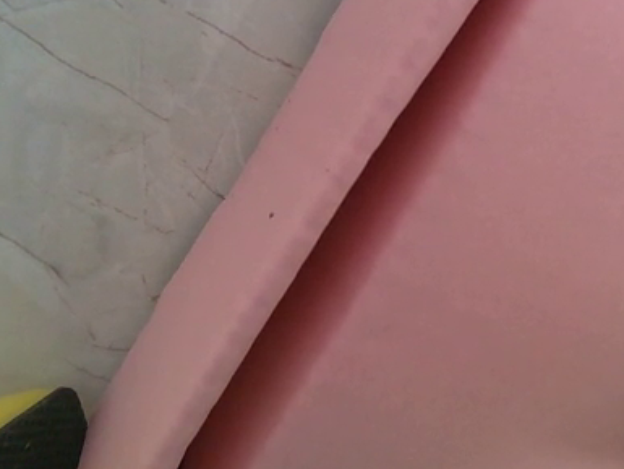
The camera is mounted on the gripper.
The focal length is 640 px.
Is the pink box at (579, 247) found on the right side of the jaws from the camera's view? (Y/N)
Answer:
Y
